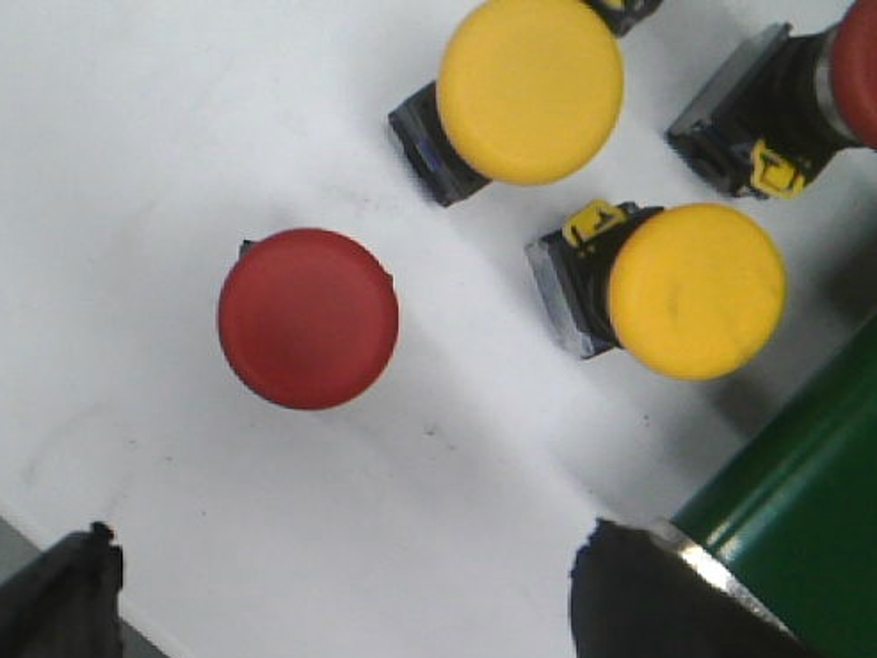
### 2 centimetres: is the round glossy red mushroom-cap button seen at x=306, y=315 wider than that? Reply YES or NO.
YES

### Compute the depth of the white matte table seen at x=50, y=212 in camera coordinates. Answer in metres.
roughly 0.247 metres

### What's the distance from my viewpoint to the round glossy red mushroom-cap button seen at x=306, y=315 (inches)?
roughly 7.2 inches

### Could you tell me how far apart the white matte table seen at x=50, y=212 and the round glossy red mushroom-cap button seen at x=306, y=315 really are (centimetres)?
roughly 10.5 centimetres

